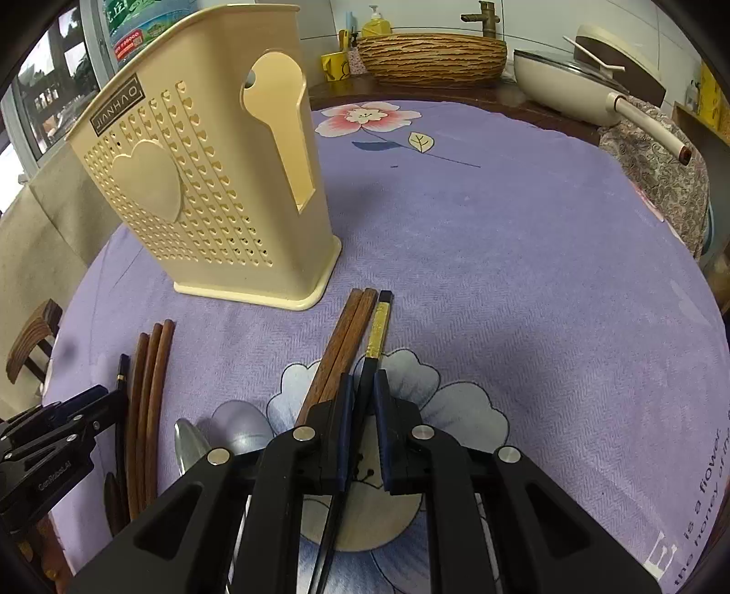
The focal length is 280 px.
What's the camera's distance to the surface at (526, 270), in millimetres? ~151mm.
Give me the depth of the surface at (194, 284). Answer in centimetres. ~17.5cm.
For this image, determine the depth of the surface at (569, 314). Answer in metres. ~0.128m.
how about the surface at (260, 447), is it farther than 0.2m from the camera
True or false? False.
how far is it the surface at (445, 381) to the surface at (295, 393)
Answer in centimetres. ~7.3cm.
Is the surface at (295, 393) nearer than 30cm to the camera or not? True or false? True.
